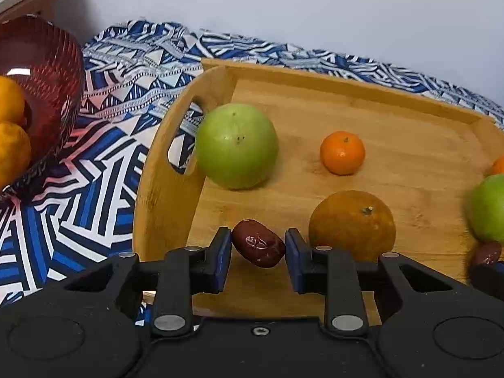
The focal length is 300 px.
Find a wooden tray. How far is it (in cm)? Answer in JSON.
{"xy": [429, 152], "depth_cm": 27.2}
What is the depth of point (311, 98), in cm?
31.0
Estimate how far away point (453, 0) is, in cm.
39.7
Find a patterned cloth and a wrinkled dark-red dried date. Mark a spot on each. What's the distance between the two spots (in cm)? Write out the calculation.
Patterned cloth: pixel (136, 98), depth ≈ 31.1 cm
Wrinkled dark-red dried date: pixel (253, 240), depth ≈ 16.8 cm
Offset across the image ≈ 17.4 cm
Depth offset = 31.1 - 16.8 = 14.3 cm
Total distance = sqrt(offset across the image^2 + depth offset^2) = sqrt(17.4^2 + 14.3^2) = 22.5 cm
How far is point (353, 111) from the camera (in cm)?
30.3
